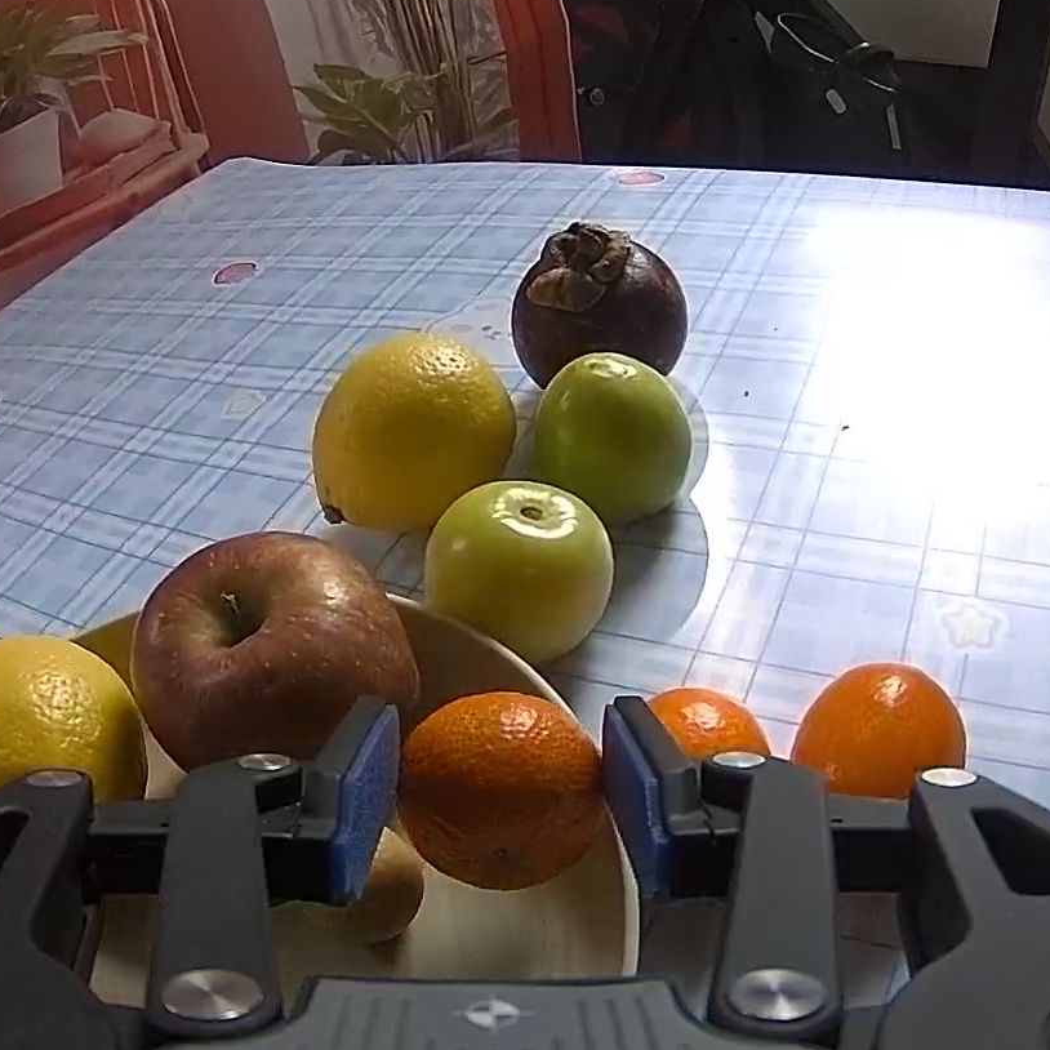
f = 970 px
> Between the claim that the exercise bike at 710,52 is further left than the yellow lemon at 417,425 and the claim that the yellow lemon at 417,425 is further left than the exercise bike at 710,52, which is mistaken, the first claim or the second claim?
the first claim
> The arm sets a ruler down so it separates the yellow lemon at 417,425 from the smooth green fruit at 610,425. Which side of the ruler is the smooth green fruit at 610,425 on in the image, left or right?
right
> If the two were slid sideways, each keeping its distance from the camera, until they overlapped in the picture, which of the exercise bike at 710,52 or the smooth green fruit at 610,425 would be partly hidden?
the exercise bike
